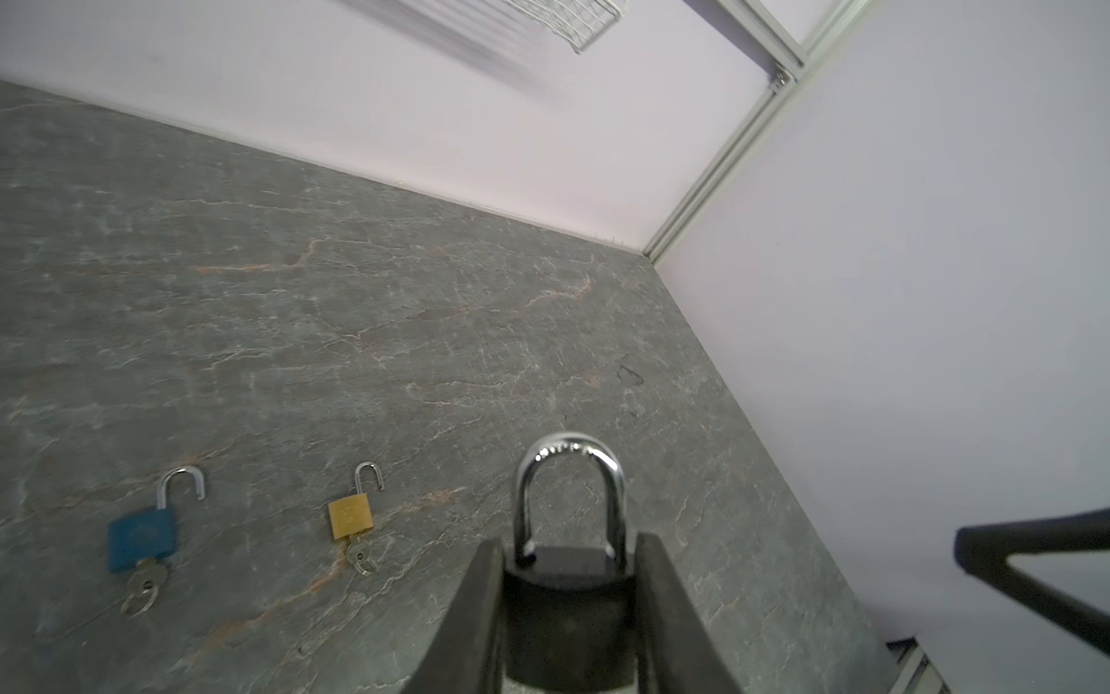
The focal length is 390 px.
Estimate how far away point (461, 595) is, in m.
0.074
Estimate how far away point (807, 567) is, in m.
0.503
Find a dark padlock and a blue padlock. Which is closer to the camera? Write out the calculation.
Dark padlock: pixel (568, 594), depth ≈ 7.7 cm
Blue padlock: pixel (140, 533), depth ≈ 21.6 cm
Depths: 7.7 < 21.6
Closer: dark padlock
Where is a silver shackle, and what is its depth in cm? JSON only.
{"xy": [568, 442], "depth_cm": 8.7}
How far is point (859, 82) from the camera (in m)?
0.597
